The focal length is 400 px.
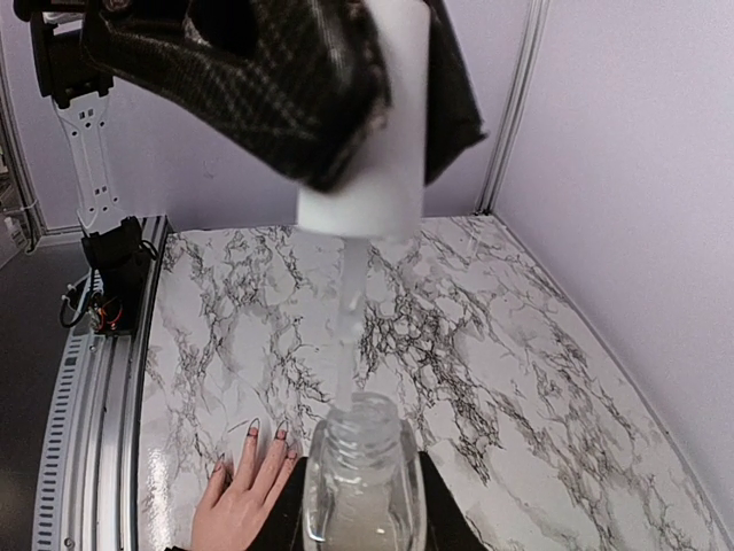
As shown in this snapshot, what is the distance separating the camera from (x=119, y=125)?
0.60 metres

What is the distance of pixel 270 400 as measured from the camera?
45.6 centimetres

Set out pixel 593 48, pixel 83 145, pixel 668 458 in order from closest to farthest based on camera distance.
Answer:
pixel 83 145
pixel 668 458
pixel 593 48

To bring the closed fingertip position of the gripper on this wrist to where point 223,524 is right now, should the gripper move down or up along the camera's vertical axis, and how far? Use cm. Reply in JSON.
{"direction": "down", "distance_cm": 18.2}

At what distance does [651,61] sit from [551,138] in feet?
0.91

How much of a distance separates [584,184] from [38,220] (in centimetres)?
107.2

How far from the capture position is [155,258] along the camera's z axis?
2.058 ft

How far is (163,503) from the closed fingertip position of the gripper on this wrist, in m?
0.37

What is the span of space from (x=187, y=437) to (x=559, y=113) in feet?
2.69

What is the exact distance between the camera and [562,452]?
16.66 inches

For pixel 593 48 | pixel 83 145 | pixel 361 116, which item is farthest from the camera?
pixel 593 48

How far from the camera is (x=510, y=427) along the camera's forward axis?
45.3 centimetres

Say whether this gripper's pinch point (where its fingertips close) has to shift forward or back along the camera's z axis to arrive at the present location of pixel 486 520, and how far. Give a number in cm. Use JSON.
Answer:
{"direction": "forward", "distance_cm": 26.3}

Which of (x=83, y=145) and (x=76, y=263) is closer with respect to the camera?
(x=83, y=145)

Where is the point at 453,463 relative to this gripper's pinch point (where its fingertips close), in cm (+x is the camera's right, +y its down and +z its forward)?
(11.1, 16.9, 31.8)

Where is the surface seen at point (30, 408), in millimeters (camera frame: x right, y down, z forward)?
(-431, 179, 376)

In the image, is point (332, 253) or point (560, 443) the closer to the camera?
point (560, 443)

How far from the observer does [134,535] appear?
0.30 m

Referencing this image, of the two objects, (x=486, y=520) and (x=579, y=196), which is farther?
(x=579, y=196)

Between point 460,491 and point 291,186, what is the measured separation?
2.053 ft

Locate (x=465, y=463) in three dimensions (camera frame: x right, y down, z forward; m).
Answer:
(0.126, 0.222, 0.412)

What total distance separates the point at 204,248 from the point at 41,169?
38.5 cm

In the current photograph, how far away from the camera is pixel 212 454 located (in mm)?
388

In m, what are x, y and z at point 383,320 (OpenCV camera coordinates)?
(0.040, 0.072, 0.581)

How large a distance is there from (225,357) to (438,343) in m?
0.30

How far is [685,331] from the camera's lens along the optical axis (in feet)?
1.46

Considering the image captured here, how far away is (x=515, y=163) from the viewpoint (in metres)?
0.82
